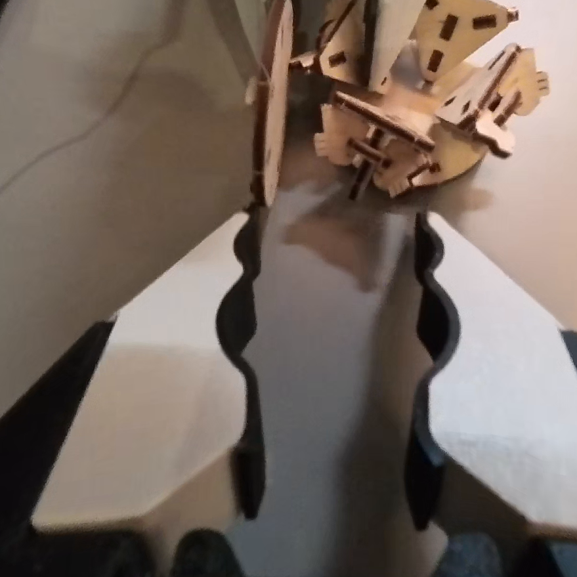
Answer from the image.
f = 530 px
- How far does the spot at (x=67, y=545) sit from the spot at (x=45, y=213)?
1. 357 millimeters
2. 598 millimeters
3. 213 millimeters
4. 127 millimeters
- 4.
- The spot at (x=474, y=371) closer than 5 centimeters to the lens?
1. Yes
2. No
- 2.
